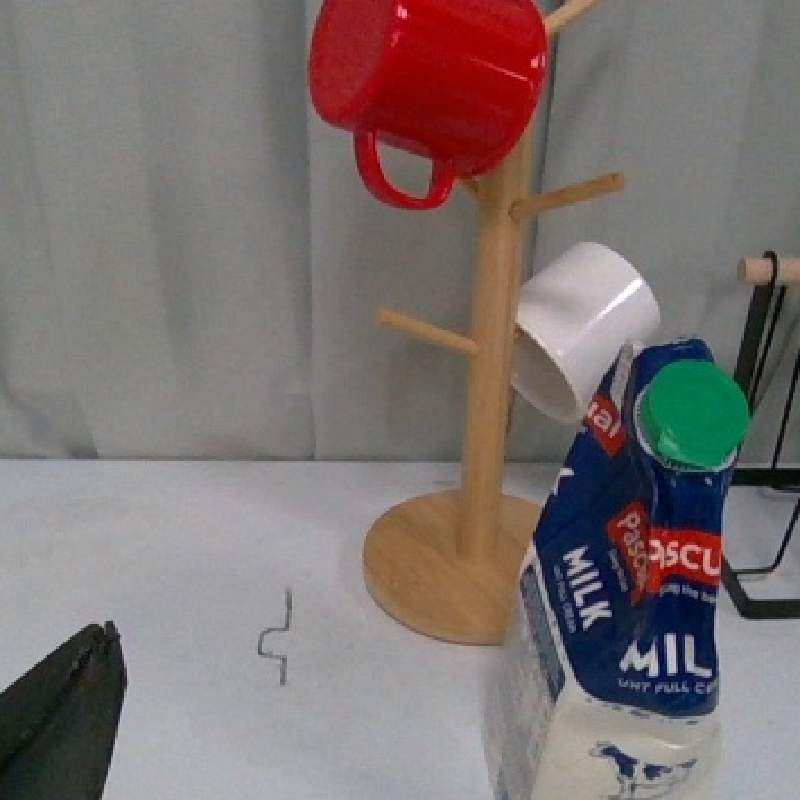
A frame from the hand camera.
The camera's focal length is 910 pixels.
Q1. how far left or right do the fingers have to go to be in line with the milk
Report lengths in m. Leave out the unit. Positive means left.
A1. -0.062

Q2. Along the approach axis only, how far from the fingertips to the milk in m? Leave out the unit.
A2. 0.134

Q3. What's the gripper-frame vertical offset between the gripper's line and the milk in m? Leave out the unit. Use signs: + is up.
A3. -0.121

